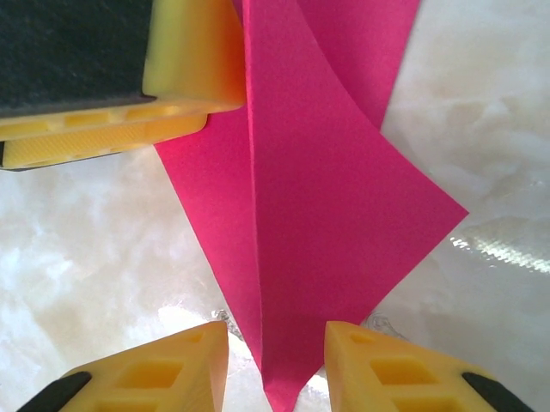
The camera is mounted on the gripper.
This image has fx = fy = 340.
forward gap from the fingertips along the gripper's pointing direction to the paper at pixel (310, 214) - 2.3 centimeters
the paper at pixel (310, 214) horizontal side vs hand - Right
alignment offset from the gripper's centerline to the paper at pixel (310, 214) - 1.0 centimeters to the right and 2.7 centimeters up
